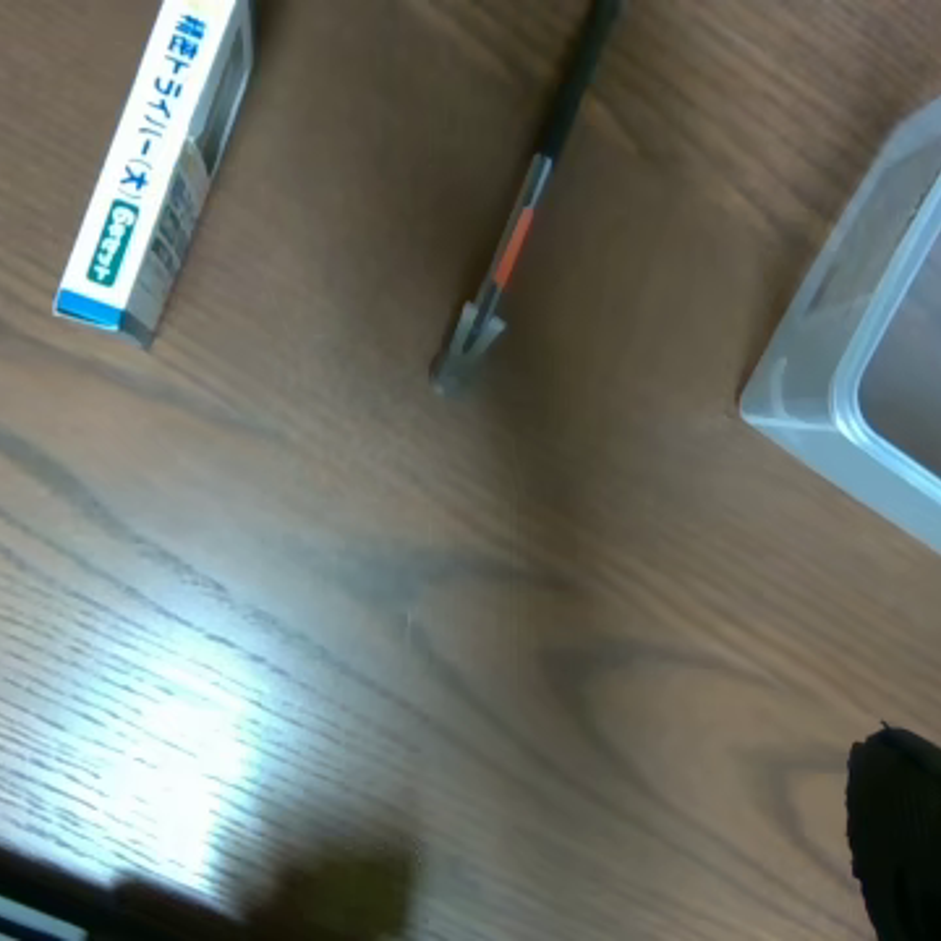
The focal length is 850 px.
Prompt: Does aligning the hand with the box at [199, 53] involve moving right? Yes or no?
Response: no

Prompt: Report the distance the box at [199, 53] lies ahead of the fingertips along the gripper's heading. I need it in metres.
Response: 0.234

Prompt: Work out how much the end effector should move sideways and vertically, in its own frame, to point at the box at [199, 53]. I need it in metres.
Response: left 0.076, up 0.074

